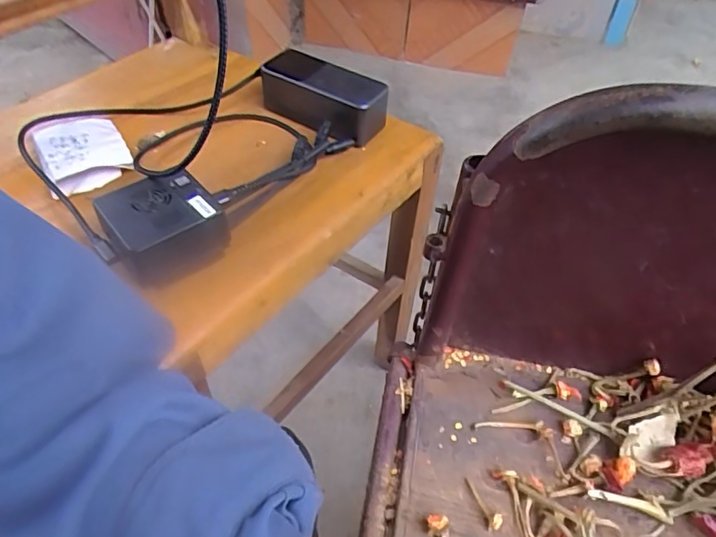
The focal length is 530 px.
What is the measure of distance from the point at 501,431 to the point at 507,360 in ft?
0.185

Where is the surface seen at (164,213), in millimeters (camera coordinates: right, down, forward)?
(-148, -42, 402)

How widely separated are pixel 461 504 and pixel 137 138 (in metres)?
0.455

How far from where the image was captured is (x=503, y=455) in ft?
1.126

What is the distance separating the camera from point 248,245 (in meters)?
0.446

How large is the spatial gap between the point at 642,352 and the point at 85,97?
61.5 cm

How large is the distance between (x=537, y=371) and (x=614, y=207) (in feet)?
0.518

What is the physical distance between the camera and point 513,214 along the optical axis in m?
0.289

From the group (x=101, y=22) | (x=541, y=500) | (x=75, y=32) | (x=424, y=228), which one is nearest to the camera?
(x=541, y=500)

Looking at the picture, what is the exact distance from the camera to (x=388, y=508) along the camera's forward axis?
32.3cm

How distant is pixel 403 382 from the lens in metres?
0.380

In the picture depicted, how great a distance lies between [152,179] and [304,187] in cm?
13.7

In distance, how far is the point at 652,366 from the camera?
35.3cm

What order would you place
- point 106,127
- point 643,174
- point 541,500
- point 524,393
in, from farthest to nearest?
point 106,127, point 524,393, point 541,500, point 643,174

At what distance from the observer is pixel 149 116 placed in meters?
0.557

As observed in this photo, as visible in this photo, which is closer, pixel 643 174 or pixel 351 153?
pixel 643 174

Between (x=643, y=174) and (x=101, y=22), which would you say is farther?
(x=101, y=22)

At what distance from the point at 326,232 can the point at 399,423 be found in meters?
0.181

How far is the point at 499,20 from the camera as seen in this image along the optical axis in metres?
1.351

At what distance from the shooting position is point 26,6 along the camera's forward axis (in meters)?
0.511

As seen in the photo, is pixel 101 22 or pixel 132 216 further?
pixel 101 22

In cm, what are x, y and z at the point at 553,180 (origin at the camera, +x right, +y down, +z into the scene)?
(9.8, -4.4, 26.3)

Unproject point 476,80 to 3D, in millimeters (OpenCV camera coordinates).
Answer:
(321, -513, 1435)
